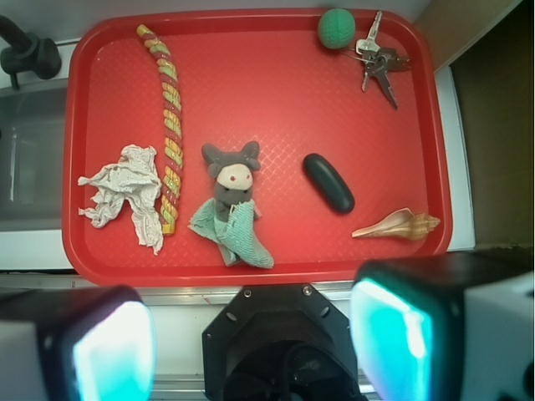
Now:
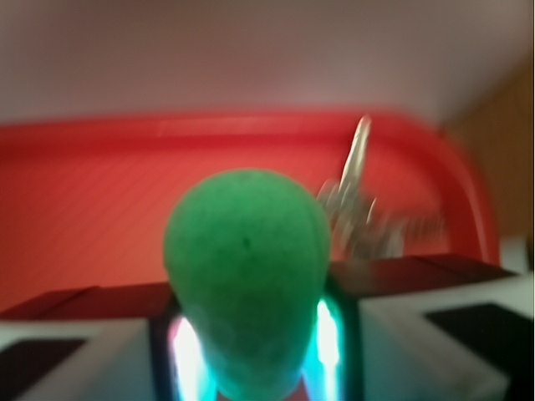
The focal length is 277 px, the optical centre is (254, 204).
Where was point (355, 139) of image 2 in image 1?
[374, 21]
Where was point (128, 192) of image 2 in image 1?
[270, 44]
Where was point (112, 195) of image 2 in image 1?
[263, 45]
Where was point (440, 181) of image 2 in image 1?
[411, 44]
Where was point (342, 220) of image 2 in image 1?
[367, 57]
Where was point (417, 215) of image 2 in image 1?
[399, 59]
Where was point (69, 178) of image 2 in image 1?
[241, 37]
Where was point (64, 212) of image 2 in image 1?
[241, 52]
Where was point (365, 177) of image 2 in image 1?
[377, 41]
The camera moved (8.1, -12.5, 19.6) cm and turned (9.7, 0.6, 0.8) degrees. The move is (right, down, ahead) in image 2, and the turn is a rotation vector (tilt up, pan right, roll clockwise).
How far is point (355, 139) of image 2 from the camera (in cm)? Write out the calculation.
In image 1: (374, 21)
Lens distortion: too large to triangulate
Depth by eye ≈ 14.1 cm
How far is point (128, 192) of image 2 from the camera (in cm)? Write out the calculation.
In image 1: (270, 44)
Lens distortion: small
Without the rotation = (270, 44) rotated by (-9.7, -0.6, -0.8) degrees = (264, 101)
Disparity in x = 264 - 128 = 136 px
Pixels from centre = 264 - 254 = 10 px
Depth = (focal length × move right - pixels from centre × move ahead) / disparity = (277 × 8.1 - 10 × 19.6) / 136 = (2243.7 - 196) / 136 = 2047.7 / 136 = 15.1 cm
